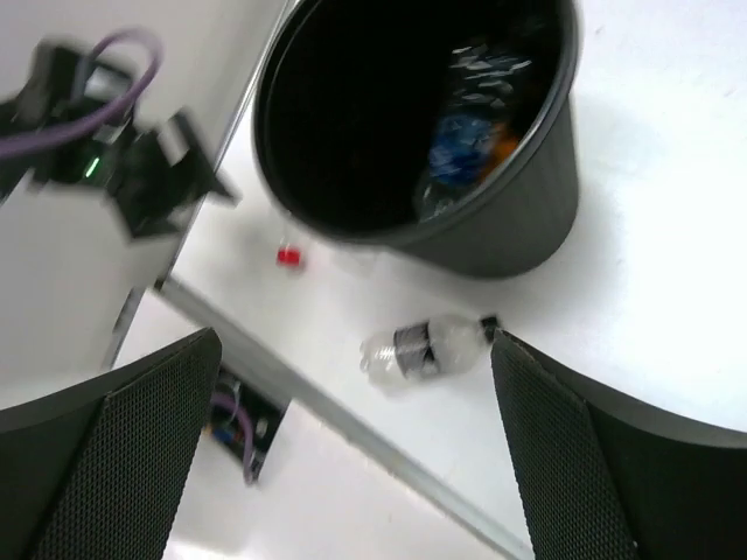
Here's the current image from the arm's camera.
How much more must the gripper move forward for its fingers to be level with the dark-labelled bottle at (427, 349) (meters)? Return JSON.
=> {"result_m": 0.172}
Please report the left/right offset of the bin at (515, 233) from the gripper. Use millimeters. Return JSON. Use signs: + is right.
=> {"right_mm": 117}
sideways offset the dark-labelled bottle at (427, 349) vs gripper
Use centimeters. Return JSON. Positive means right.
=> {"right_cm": 6.2}
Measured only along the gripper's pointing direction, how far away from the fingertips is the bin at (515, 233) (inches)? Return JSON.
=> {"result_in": 7.1}
